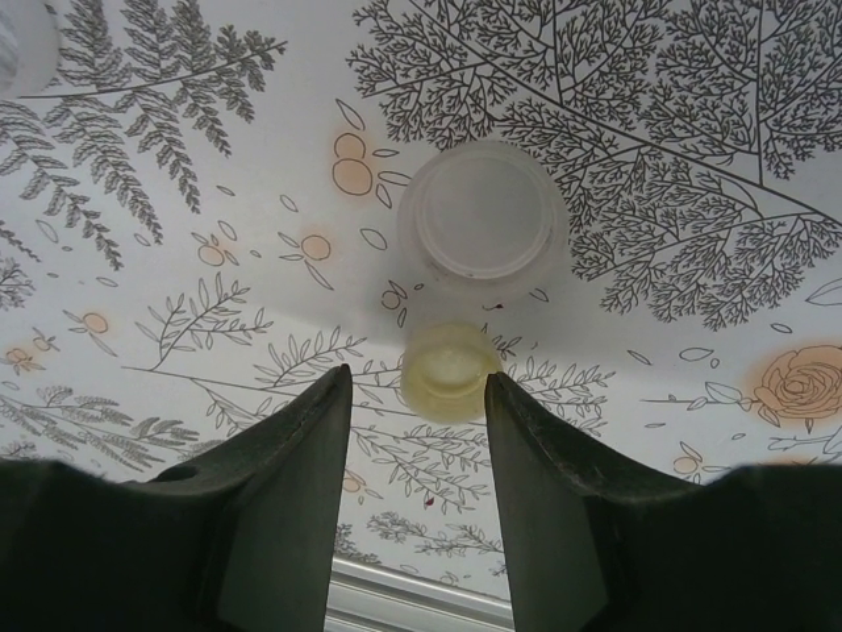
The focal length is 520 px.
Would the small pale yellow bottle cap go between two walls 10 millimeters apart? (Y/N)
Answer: N
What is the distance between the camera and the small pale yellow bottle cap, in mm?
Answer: 157 millimeters
